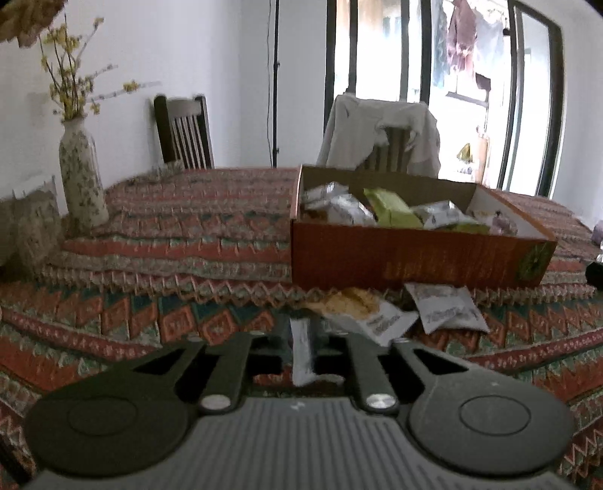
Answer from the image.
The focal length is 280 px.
[request] So which is further, the spot at x=147, y=122 or the spot at x=284, y=138?
1: the spot at x=284, y=138 2: the spot at x=147, y=122
[reply] 1
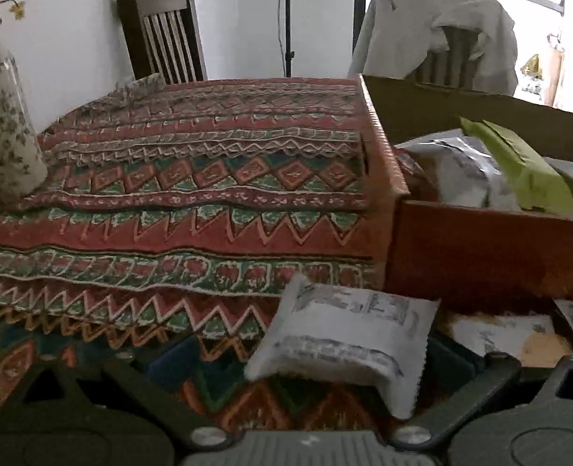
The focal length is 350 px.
[request] So which is further, the spot at x=62, y=279 or the spot at x=408, y=312?
1: the spot at x=62, y=279 2: the spot at x=408, y=312
[reply] 1
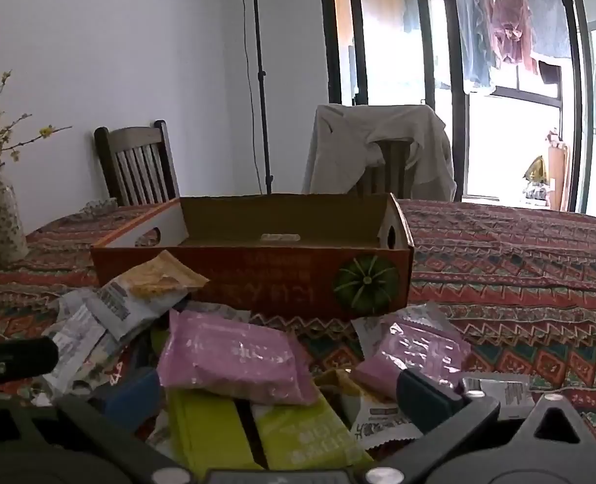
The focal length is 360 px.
[request] So which is further, the spot at x=432, y=352 or the spot at x=576, y=172?
1: the spot at x=432, y=352 2: the spot at x=576, y=172
[reply] 2
